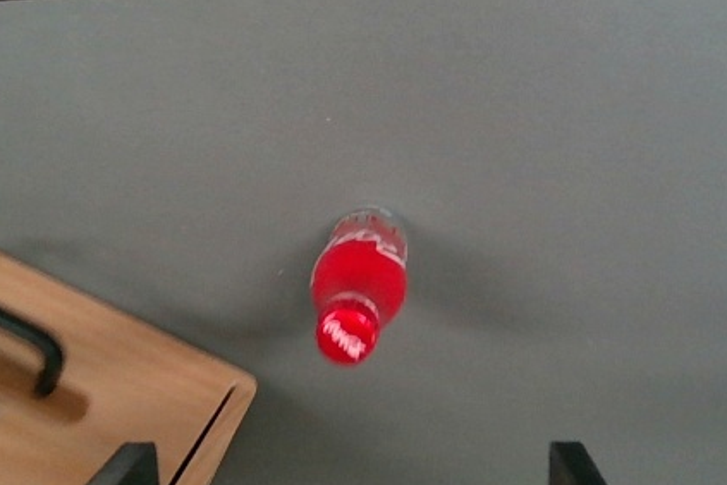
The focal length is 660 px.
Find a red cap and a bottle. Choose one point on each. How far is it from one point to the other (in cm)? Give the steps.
Red cap: at (348, 331), depth: about 30.9 cm
Bottle: at (358, 277), depth: about 35.2 cm
Offset across the image: about 2.2 cm
Depth offset = 35.2 - 30.9 = 4.3 cm
Distance = sqrt(offset across the image^2 + depth offset^2) = sqrt(2.2^2 + 4.3^2) = 4.8 cm
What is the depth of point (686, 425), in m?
0.516
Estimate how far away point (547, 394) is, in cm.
51.0
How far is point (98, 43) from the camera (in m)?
0.451
